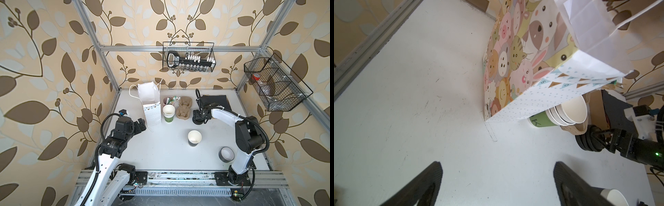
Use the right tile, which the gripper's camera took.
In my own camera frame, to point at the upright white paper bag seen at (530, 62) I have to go up.
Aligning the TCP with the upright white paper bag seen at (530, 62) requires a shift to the right.
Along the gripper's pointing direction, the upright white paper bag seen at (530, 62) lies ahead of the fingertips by 0.095 m.
